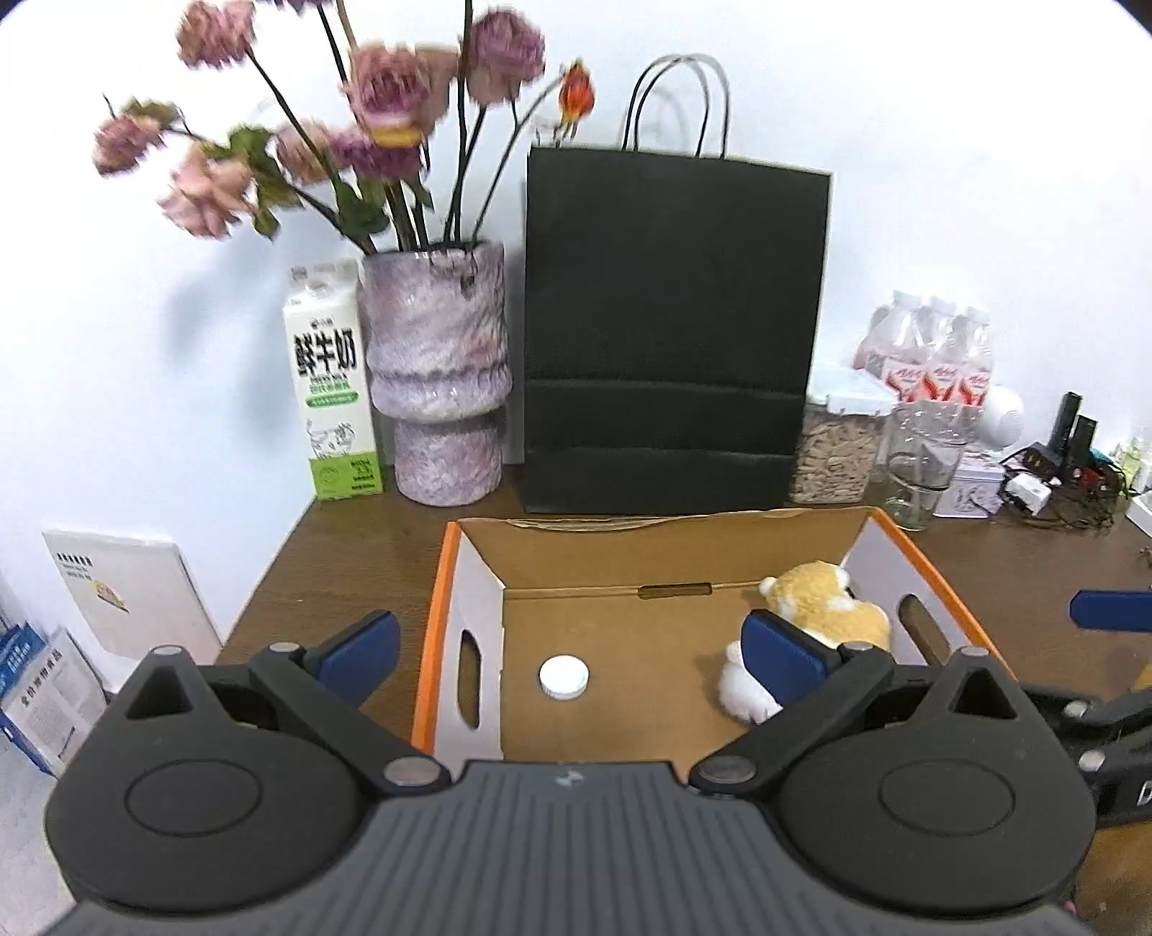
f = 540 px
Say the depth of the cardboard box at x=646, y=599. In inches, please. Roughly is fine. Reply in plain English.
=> The camera is separated from the cardboard box at x=646, y=599 by 16 inches.
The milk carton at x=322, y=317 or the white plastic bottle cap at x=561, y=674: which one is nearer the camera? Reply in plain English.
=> Of the milk carton at x=322, y=317 and the white plastic bottle cap at x=561, y=674, the camera is closer to the white plastic bottle cap.
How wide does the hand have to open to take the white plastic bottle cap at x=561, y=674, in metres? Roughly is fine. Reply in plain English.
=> The true width of the white plastic bottle cap at x=561, y=674 is 0.03 metres.
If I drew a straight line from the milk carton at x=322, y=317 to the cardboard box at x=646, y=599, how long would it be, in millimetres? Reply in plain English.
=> Going straight from the milk carton at x=322, y=317 to the cardboard box at x=646, y=599 covers 373 millimetres.
